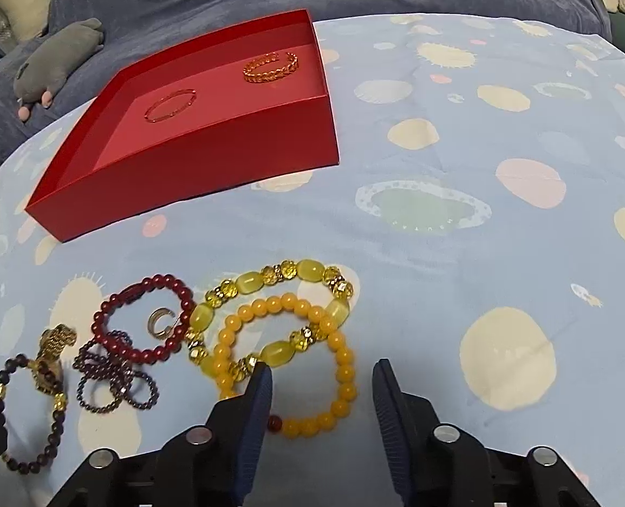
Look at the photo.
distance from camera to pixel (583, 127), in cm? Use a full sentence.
Along the camera's viewing axis, pixel (583, 127) is 19.7 cm out.

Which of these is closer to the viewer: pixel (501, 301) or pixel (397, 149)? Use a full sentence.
Between pixel (397, 149) and pixel (501, 301), the nearer to the camera turns out to be pixel (501, 301).

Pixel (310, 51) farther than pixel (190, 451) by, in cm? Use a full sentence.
The front-to-back separation from pixel (190, 451) back to pixel (310, 51) is 25.9 cm.

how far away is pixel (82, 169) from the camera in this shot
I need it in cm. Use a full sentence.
Pixel (82, 169) appears at a camera distance of 26.6 cm.

